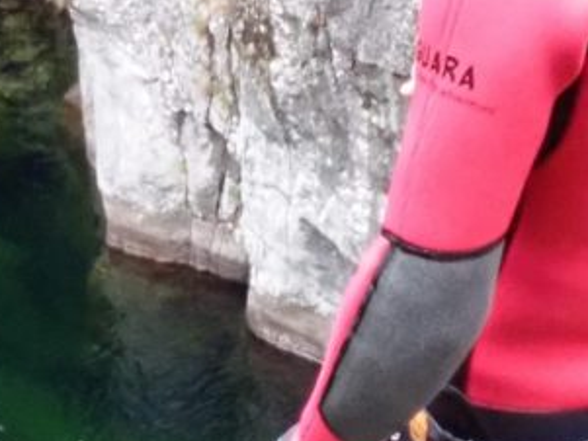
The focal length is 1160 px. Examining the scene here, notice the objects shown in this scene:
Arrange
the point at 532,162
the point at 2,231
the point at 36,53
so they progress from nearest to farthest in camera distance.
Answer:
the point at 532,162, the point at 2,231, the point at 36,53

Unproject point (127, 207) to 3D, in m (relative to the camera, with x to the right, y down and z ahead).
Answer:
(-1.15, -0.09, 7.93)

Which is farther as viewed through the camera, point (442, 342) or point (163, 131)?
point (163, 131)

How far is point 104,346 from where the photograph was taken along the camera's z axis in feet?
24.5

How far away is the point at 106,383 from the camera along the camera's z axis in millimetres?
7221

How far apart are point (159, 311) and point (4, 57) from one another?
4061 mm

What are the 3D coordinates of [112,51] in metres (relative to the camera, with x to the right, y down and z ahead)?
(-1.19, -1.11, 7.52)

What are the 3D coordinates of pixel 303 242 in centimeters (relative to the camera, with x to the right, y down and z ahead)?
(5, 13, 692)

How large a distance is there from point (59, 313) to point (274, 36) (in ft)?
8.41

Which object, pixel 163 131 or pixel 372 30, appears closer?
pixel 372 30

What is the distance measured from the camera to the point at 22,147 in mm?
9511

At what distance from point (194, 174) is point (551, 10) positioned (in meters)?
6.49

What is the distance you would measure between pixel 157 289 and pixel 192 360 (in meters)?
0.74

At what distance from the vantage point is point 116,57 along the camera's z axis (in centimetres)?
752

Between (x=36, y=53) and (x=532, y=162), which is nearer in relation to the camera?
(x=532, y=162)

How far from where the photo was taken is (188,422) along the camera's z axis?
6.99 m

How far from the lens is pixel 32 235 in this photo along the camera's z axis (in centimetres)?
847

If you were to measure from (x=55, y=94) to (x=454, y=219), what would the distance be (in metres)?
9.28

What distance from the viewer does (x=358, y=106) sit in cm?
623

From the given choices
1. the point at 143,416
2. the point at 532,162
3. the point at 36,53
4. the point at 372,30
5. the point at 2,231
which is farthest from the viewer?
the point at 36,53

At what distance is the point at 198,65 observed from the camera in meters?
7.19

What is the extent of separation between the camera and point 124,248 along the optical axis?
8.13 meters

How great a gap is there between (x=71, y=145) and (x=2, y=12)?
2.61 m
